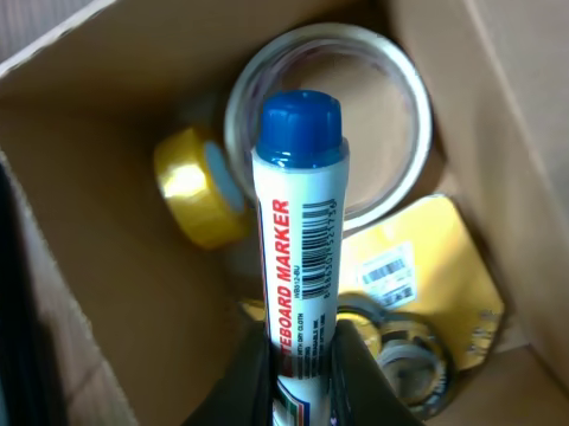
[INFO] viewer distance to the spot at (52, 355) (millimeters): 254
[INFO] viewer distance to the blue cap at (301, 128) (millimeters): 55
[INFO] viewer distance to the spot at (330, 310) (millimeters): 74
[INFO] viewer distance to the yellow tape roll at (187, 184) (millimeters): 163
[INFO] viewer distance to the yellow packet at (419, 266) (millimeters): 172
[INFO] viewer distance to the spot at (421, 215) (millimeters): 172
